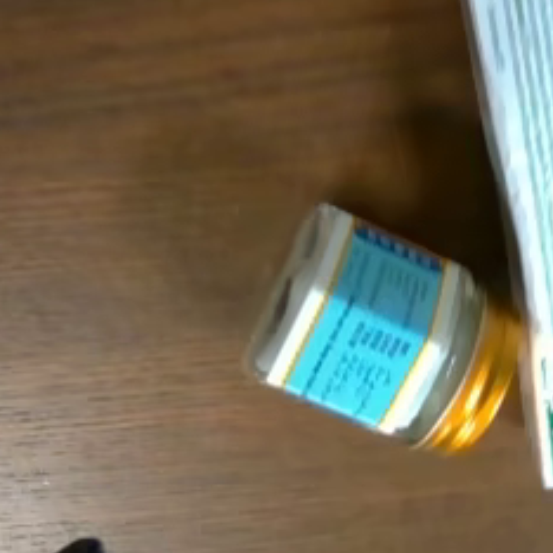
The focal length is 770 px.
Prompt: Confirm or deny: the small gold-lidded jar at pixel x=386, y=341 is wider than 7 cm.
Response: No

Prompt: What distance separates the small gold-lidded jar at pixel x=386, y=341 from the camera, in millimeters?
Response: Roughly 153 mm from the viewpoint.

